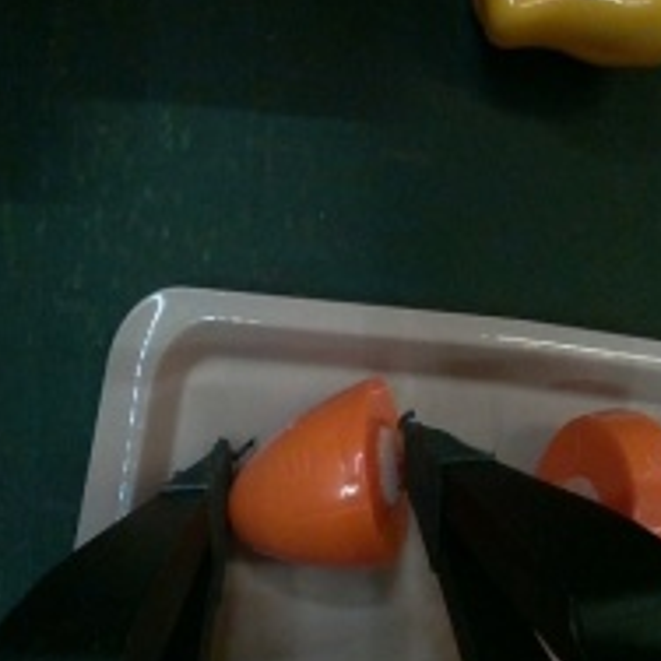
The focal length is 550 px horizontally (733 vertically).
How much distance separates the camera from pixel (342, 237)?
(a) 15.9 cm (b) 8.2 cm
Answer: a
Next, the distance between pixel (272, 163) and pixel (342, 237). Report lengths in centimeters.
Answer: 2.6 cm
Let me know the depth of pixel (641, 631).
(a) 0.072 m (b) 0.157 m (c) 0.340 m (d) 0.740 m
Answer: a
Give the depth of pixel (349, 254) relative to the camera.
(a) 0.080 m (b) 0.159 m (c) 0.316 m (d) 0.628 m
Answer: b
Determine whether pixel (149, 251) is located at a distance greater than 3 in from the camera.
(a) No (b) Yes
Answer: b
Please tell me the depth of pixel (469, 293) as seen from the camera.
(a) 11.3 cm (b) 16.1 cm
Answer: b
